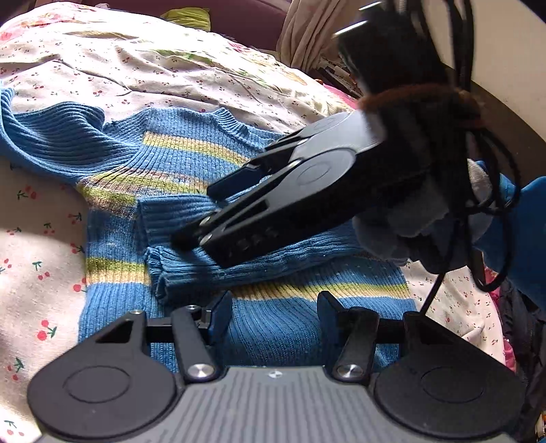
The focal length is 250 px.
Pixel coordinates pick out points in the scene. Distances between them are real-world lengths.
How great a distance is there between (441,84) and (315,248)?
15.7cm

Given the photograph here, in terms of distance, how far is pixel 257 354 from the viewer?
0.144 meters

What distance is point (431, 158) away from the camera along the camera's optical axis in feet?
0.298

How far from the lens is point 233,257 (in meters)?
0.127

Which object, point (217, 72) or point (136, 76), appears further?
point (217, 72)

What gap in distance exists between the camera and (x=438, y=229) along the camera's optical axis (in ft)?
0.455

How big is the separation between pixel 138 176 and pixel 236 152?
0.430 ft

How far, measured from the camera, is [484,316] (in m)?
0.348

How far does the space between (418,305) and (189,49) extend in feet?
2.302

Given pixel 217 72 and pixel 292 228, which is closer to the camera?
pixel 292 228

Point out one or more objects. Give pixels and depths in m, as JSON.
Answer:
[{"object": "blue ribbed sweater", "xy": [191, 156], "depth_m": 0.242}]

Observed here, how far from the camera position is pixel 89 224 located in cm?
14.7

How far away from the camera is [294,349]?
0.153m

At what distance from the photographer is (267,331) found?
155mm

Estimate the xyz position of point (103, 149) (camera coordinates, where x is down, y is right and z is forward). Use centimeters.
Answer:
(-7.5, -14.7, 17.4)

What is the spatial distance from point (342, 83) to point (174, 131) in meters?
1.487

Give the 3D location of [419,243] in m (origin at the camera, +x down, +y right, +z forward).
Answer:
(0.005, 0.096, 0.150)

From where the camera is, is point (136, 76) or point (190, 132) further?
point (136, 76)
